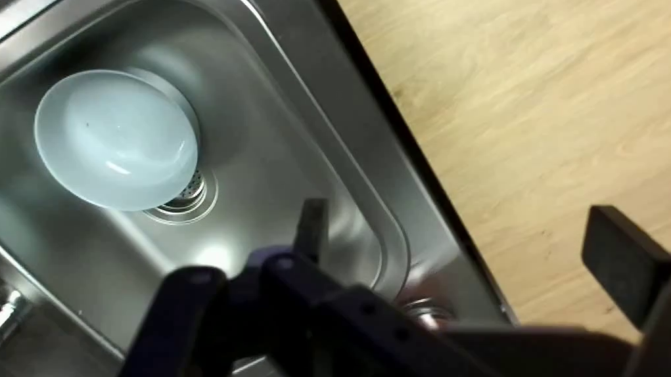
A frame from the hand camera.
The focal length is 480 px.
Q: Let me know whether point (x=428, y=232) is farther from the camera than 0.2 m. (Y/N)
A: Y
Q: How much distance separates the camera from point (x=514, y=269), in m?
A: Approximately 0.563 m.
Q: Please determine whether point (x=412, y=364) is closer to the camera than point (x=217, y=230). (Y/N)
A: Y
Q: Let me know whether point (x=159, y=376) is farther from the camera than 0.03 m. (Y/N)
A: Y
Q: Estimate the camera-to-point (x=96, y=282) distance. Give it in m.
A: The camera is 0.645 m from point (x=96, y=282).
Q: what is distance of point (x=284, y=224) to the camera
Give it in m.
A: Around 0.679 m.
